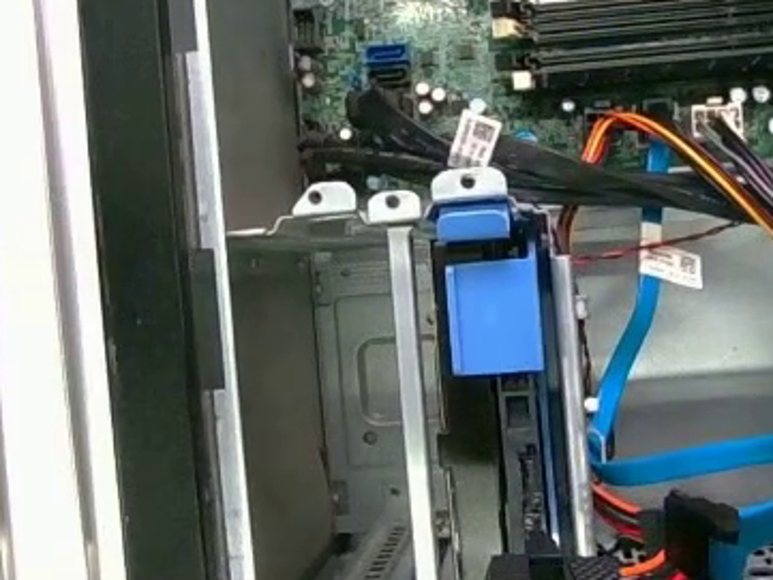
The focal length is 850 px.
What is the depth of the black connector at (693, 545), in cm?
16.6
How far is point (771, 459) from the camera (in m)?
0.228
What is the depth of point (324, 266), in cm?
35.7
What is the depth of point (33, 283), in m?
0.372
